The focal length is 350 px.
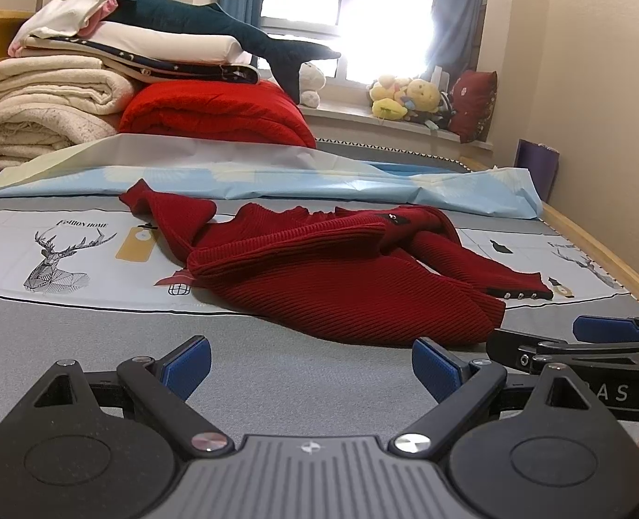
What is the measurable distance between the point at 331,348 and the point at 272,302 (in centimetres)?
9.6

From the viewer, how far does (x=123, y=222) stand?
2.022ft

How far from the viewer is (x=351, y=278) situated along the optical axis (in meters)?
0.488

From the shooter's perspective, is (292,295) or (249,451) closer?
(249,451)

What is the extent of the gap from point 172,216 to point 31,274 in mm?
274

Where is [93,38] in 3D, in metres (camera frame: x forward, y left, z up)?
(0.757, 0.712, 0.700)

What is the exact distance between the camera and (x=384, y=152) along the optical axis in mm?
1448

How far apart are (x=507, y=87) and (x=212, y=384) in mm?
1797

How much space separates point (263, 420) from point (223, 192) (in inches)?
23.97

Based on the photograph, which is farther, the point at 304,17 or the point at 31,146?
the point at 304,17

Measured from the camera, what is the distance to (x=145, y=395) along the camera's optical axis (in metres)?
0.074

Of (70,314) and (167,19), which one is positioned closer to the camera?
(70,314)

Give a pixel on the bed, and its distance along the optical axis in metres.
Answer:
(91, 332), 0.362 metres

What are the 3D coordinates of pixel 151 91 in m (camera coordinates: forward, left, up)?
(0.828, 0.480, 0.482)

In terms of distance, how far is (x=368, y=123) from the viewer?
145.3 cm

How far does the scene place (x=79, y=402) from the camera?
6.4cm

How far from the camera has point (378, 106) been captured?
1.449m

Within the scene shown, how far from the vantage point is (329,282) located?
47.6 cm
